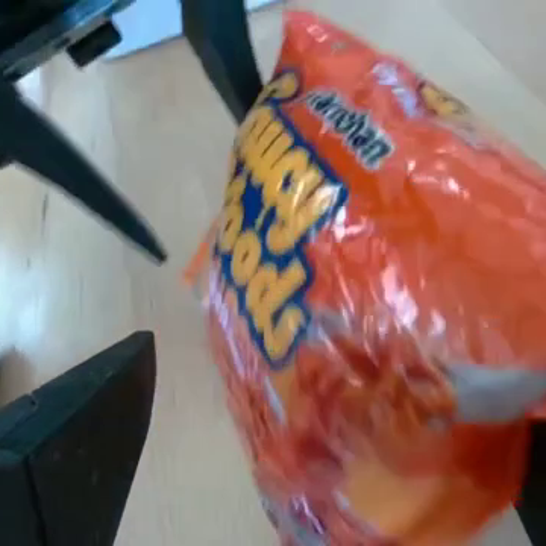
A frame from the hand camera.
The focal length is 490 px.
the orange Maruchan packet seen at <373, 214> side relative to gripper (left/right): right
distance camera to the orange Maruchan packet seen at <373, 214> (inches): 3.4
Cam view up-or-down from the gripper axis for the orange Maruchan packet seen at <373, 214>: up
